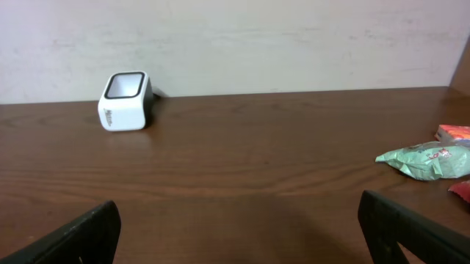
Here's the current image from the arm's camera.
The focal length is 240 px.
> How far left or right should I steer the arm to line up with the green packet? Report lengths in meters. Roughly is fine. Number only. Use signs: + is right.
+0.26
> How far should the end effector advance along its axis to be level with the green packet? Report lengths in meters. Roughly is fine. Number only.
0.19
